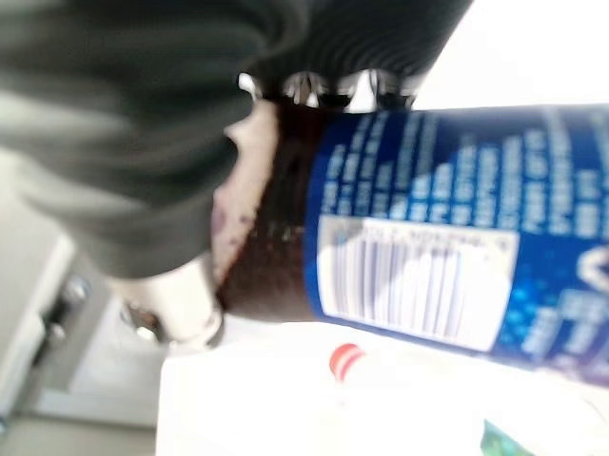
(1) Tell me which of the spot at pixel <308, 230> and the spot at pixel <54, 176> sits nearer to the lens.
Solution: The spot at pixel <54, 176>.
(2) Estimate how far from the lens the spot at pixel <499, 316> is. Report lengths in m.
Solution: 0.066m.
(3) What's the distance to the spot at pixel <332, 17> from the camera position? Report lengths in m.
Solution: 0.058m.
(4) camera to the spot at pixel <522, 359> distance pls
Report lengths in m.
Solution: 0.070m.
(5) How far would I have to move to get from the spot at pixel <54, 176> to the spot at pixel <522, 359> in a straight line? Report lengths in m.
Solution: 0.104m.
